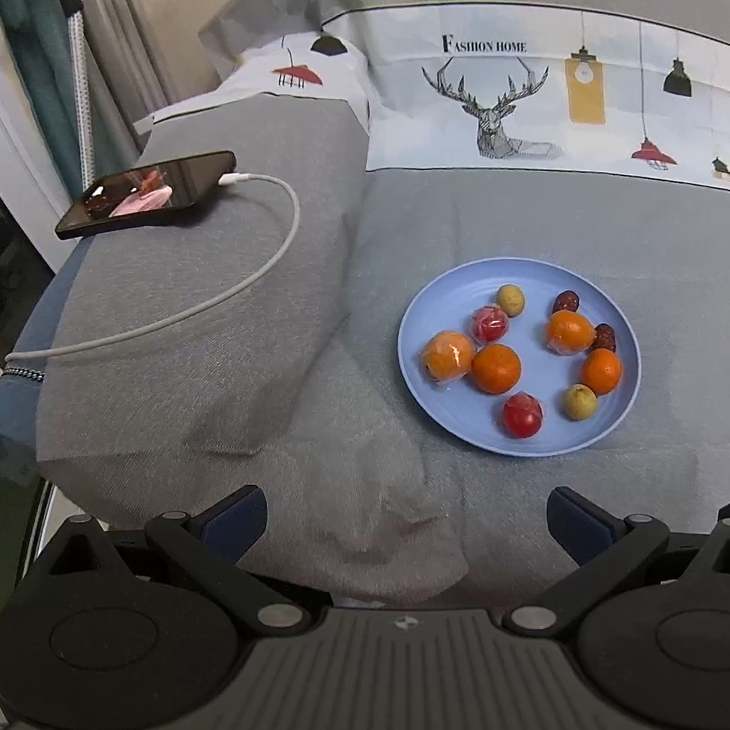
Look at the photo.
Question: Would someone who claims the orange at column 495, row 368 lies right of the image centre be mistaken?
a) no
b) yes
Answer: a

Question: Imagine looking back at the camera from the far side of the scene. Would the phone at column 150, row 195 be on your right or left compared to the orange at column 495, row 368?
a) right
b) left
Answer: a

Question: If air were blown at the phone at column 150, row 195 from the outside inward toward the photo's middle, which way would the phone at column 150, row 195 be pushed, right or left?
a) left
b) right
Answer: b

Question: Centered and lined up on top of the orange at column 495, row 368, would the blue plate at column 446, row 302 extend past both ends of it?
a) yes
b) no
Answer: a

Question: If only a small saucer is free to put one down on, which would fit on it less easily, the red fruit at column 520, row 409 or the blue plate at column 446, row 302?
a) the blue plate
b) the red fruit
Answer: a

